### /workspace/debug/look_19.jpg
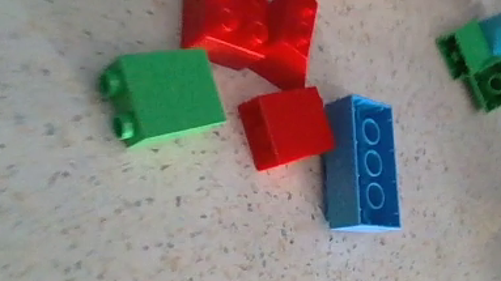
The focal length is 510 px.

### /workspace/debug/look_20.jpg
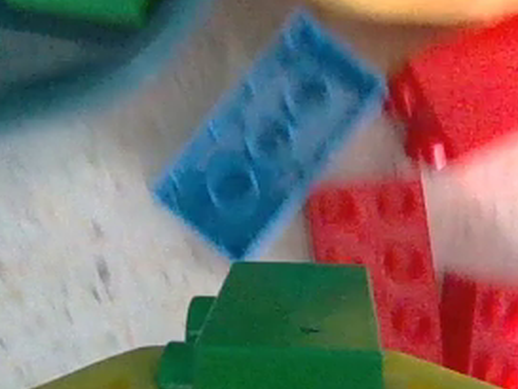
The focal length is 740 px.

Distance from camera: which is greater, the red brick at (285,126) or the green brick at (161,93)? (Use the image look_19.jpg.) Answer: The red brick.
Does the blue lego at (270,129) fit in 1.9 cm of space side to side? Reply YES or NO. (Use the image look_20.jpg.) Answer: NO.
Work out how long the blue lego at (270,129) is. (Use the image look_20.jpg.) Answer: 6.4 cm.
